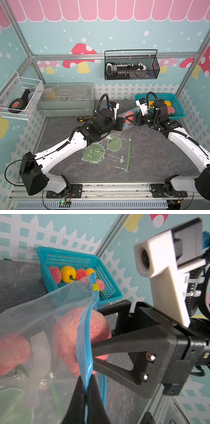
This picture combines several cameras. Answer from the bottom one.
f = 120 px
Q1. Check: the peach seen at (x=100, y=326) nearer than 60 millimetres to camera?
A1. No.

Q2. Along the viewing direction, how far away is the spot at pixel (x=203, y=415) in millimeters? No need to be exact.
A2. 602 millimetres.

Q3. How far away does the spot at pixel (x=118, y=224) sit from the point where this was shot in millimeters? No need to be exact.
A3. 617 millimetres.

